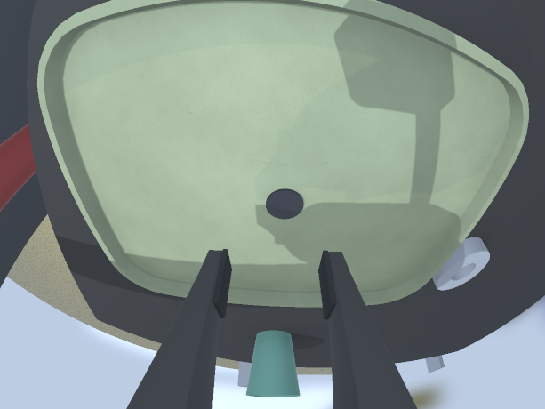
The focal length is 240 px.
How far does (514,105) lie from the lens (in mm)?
85

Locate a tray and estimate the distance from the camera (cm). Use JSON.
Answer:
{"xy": [269, 118], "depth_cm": 11.3}

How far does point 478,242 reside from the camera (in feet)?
0.568

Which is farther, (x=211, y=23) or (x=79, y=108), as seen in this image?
(x=79, y=108)

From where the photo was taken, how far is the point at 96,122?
10.9 cm

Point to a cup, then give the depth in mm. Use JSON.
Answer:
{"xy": [273, 366], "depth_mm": 266}

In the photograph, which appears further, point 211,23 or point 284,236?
point 284,236

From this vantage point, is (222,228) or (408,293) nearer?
(222,228)

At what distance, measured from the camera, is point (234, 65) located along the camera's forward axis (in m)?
0.095

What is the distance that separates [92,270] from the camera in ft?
0.762

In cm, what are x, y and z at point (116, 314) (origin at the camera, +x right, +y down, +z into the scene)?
(-28.8, 20.2, 33.5)

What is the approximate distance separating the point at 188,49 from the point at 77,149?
0.106 meters

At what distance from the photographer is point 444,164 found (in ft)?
0.409

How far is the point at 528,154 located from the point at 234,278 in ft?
0.969

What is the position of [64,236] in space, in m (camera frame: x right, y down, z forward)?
(-0.233, 0.037, 0.191)

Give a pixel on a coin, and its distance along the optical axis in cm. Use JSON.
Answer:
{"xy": [284, 204], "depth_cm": 14.7}

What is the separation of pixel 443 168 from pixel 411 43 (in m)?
0.085

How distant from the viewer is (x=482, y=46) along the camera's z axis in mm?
74

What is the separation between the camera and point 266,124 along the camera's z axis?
11.5cm

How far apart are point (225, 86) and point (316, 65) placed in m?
0.044
